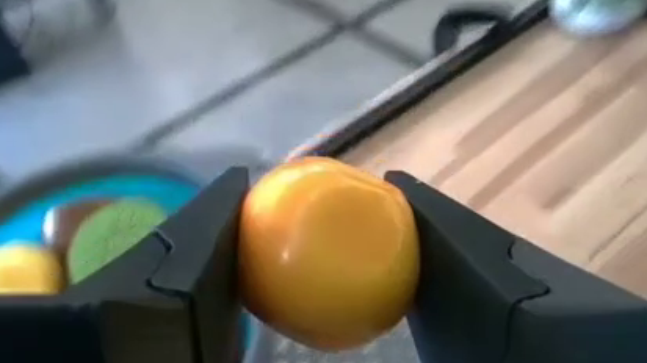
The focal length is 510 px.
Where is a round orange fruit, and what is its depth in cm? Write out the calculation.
Location: (328, 255)
Opposite edges: (329, 158), (329, 351)
Size in the image = 351 − 158 = 193 px
Physical size ≈ 3.0 cm
Depth = focal length × physical size / size in the image = 510 × 3.0 / 193 = 7.9 cm
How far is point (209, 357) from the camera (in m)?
0.072
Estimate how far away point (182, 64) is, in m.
2.458
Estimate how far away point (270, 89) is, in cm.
218.7
